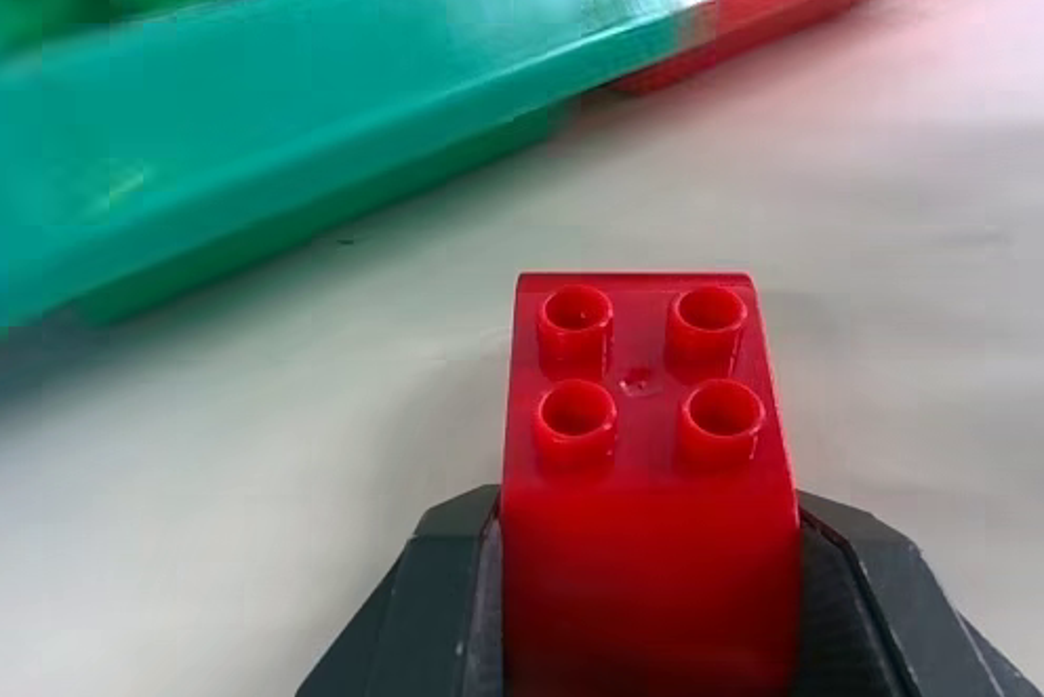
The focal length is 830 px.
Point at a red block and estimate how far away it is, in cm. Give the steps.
Pixel: (649, 498)
Opposite edges: (502, 492), (792, 492)
Size in the image = 792 - 502 = 290 px
Physical size ≈ 3.1 cm
Depth = focal length * physical size / size in the image = 830 * 3.1 / 290 = 8.9 cm
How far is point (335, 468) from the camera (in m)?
0.12
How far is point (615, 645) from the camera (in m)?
0.09
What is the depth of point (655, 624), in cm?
8.8
